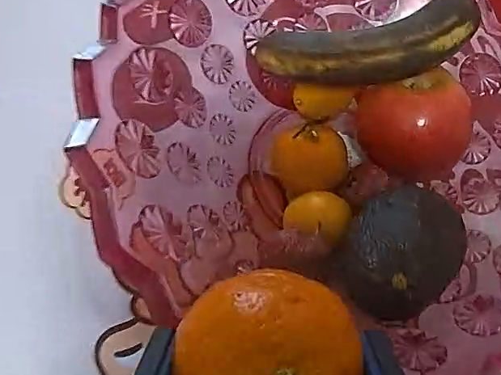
Which way should the avocado slide to get closer to the centre of the photo, left or right?
left

Suppose a fan blew on the avocado from the side that faces the centre of the picture. Which way would it get pushed, left or right?
right

